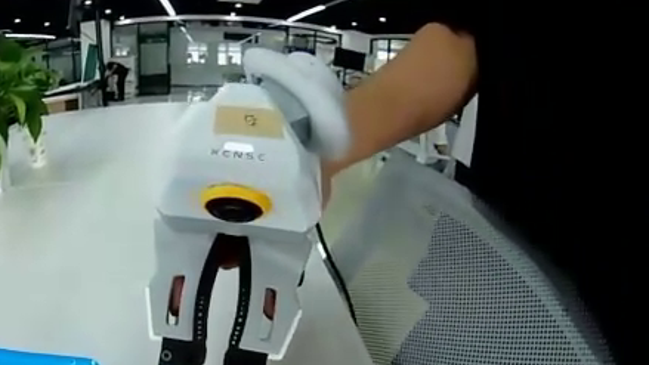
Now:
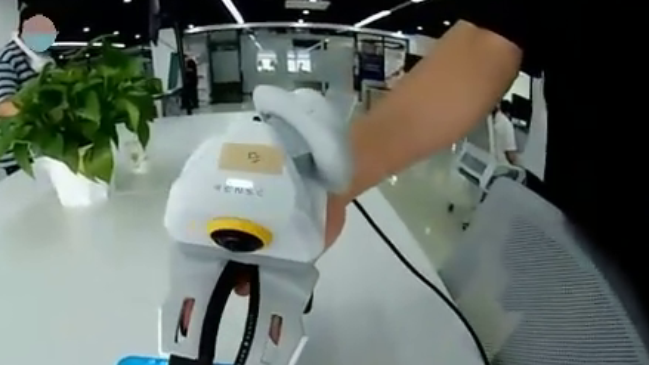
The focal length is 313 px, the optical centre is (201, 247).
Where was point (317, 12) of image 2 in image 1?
[250, 6]
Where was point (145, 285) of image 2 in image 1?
[14, 278]
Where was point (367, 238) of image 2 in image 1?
hidden
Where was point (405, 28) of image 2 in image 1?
[339, 24]
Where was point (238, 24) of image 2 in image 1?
[170, 16]
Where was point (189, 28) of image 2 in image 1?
[120, 20]
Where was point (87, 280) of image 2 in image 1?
out of view
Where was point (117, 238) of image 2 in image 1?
[0, 233]
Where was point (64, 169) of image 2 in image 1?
out of view
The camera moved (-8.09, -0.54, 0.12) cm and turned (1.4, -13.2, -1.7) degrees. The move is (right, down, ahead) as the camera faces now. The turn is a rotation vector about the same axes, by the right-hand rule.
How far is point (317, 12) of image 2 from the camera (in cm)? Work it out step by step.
Match in image 1: (250, 6)
Lens distortion: too large to triangulate
Estimated depth ≈ 434.0 cm
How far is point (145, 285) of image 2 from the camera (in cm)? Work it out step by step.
Match in image 1: (14, 278)
Lens distortion: too large to triangulate
Estimated depth ≈ 37.7 cm
